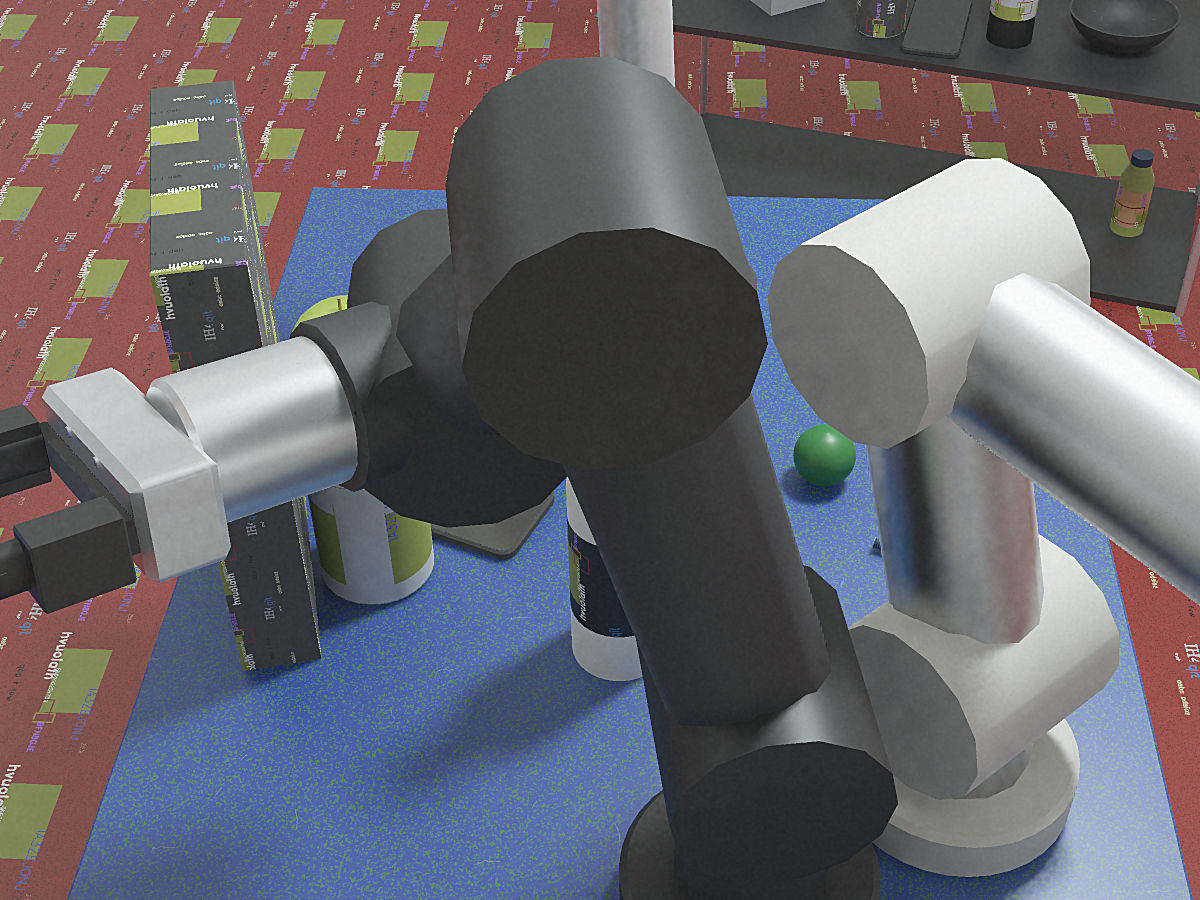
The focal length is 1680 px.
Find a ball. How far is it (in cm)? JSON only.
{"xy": [824, 456], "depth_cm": 113.0}
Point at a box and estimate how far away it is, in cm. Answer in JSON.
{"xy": [220, 323], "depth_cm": 86.8}
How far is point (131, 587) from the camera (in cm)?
194.6
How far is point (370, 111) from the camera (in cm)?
274.2
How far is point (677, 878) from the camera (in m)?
0.879
